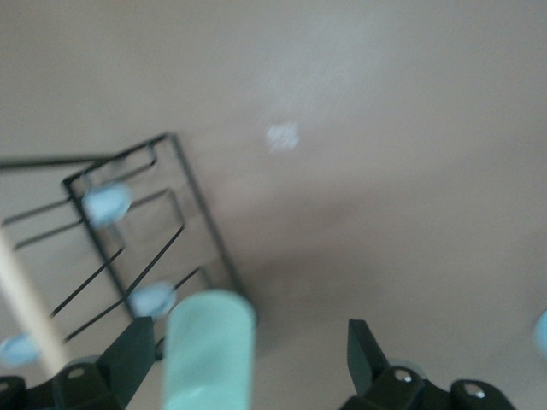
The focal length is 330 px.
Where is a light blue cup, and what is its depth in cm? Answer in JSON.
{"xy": [209, 339], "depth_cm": 24.8}
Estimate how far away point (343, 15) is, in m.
0.303
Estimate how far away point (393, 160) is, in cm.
32.4
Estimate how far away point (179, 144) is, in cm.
33.7
